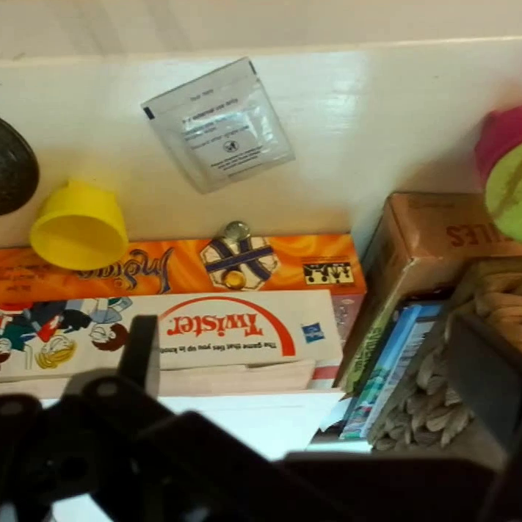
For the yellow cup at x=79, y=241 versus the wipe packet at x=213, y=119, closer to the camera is the wipe packet.
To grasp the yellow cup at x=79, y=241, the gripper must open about 0.06m.
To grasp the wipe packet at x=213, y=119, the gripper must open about 0.06m.
